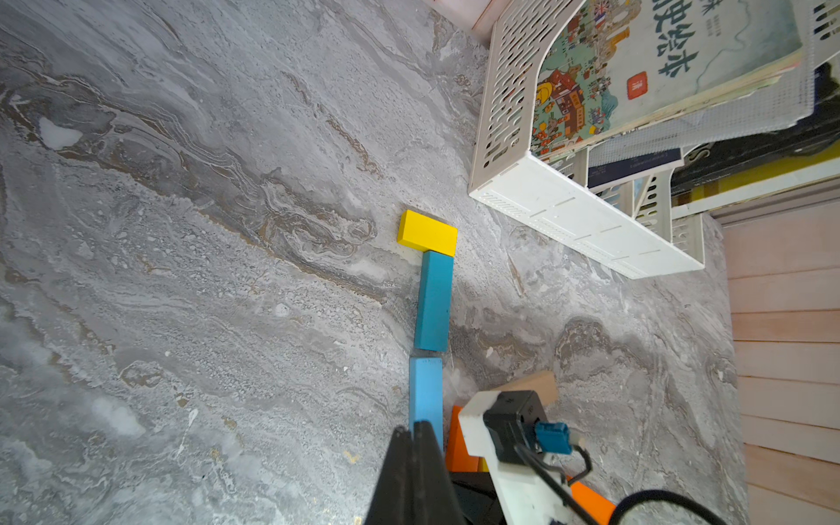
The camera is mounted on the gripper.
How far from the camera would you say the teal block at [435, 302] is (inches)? 11.2 inches
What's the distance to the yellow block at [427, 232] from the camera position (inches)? 11.5 inches
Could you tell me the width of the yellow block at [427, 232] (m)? 0.033 metres
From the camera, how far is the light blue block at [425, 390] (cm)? 26.7 centimetres
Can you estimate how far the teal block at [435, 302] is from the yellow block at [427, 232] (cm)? 6.5 centimetres
